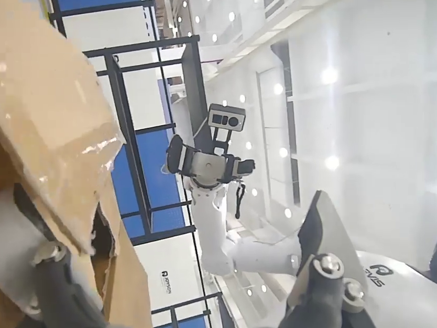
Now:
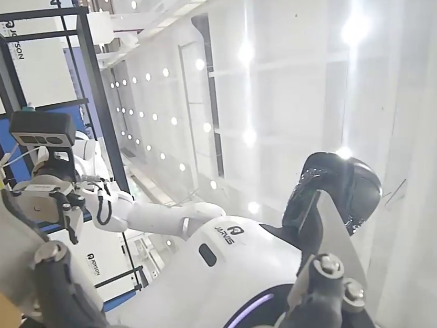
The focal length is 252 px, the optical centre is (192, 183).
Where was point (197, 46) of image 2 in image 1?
[276, 72]
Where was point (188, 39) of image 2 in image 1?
[267, 65]
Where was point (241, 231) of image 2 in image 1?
[389, 271]
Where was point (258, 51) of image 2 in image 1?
[343, 72]
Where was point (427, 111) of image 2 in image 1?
out of view
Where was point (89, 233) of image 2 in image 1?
[163, 252]
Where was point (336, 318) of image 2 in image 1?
on the gripper
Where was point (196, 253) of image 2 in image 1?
hidden
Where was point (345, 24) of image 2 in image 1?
out of view
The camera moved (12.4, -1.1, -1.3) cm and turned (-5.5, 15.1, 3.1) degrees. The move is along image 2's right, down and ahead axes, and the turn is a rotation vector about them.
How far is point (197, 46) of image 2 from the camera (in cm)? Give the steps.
Same point in image 1: (276, 72)
Lens distortion: small
Corrected for the turn = (276, 72) rotated by (5.5, -15.1, -3.1) degrees = (202, 45)
Shift in x = 202 - 197 = 5 px, too small to triangulate
Depth ≈ 535.9 cm
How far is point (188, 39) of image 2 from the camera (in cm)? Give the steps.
Same point in image 1: (267, 65)
Lens distortion: small
Corrected for the turn = (267, 65) rotated by (5.5, -15.1, -3.1) degrees = (193, 37)
Shift in x = 193 - 188 = 5 px, too small to triangulate
Depth ≈ 541.7 cm
